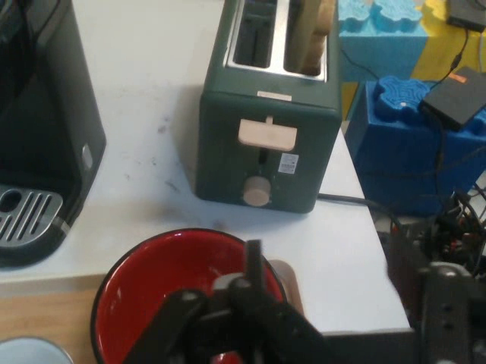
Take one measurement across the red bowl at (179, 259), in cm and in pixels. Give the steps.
Actual size ≈ 13.5 cm
Edges: (91, 332), (222, 233)
Apparent size = √((222 - 91)² + (332 - 233)²) = 164 px
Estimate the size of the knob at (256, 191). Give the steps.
Actual size ≈ 2.6 cm
Edges: (244, 190), (270, 193)
Apparent size = √((270 - 244)² + (193 - 190)²) = 26 px
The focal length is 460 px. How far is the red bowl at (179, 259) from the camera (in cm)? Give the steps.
Distance = focal length × actual size / apparent size = 460 × 13.5 / 164 = 37.9 cm
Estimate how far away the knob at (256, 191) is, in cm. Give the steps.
Distance = focal length × actual size / apparent size = 460 × 2.6 / 26 = 46.0 cm
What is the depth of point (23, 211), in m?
0.453
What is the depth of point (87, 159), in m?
0.490
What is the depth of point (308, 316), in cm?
44.1
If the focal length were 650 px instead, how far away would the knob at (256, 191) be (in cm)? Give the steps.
Distance = focal length × actual size / apparent size = 650 × 2.6 / 26 = 65.0 cm
